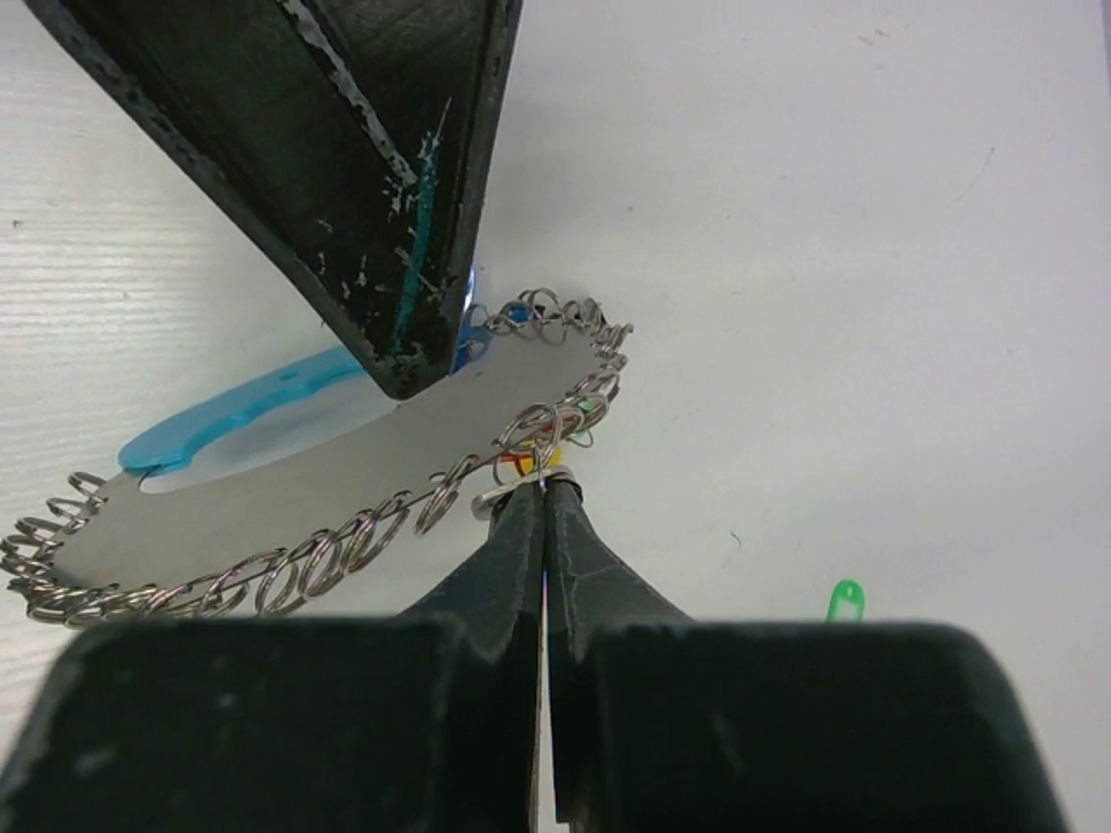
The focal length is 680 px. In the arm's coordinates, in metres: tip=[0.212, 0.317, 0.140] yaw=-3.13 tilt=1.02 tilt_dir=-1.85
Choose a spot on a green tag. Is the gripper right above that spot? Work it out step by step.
Green tag: pixel (846, 603)
Where the gripper would land: (408, 482)
Error right in the picture ≈ 0.233 m
Error up in the picture ≈ -0.068 m
Picture right, in the arm's axes = (cos(yaw), sin(yaw)) = (cos(-3.13), sin(-3.13)) = (-1.000, -0.012)
Picture up, in the arm's axes = (-sin(yaw), cos(yaw)) = (0.012, -1.000)
Move = error right × picture right + error up × picture up = 0.233 × (-1.000, -0.012) + (-0.068) × (0.012, -1.000) = (-0.234, 0.065) m
New position = tip + move = (0.212, 0.317) + (-0.234, 0.065) = (-0.022, 0.382) m
Distance to move = √((-0.234)² + 0.065²) = 0.243 m
Lined up (within 0.02 m)? 0.243 ≥ 0.02, so no
